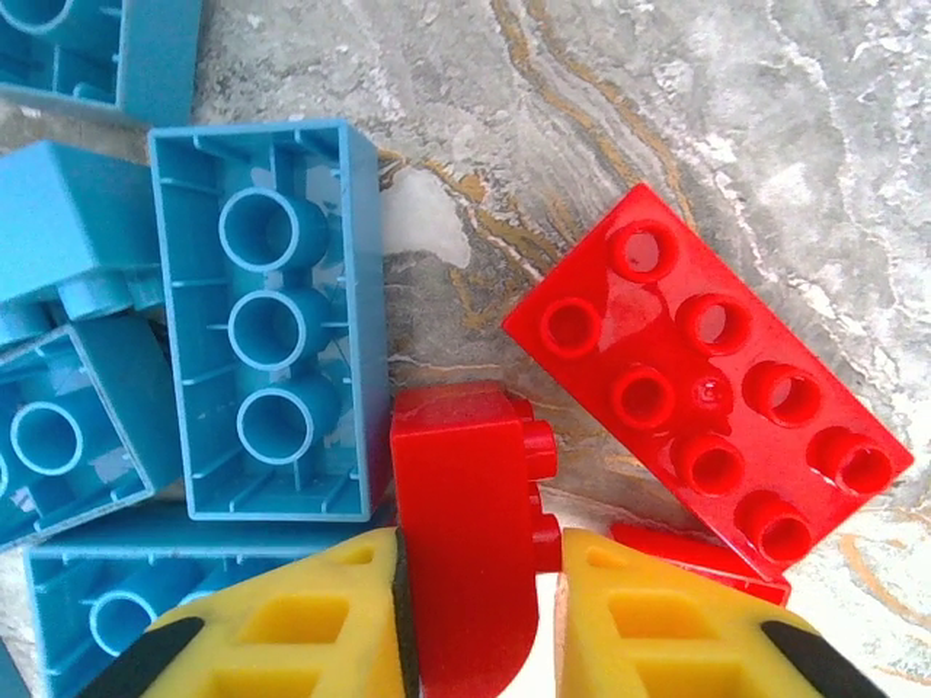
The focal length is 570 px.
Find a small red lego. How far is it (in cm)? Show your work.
Pixel: (466, 531)
Endpoints: (404, 547), (561, 533)
Size in pixels = √((561 - 404)² + (547 - 533)²) = 158 px
Physical size ≈ 2.4 cm
Distance = focal length · physical size / size in pixels = 570 · 2.4 / 158 = 8.7 cm
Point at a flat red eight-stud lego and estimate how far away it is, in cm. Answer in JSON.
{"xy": [706, 394], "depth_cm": 9.1}
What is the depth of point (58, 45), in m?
0.092
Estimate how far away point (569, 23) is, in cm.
10.2
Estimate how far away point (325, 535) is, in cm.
10.8
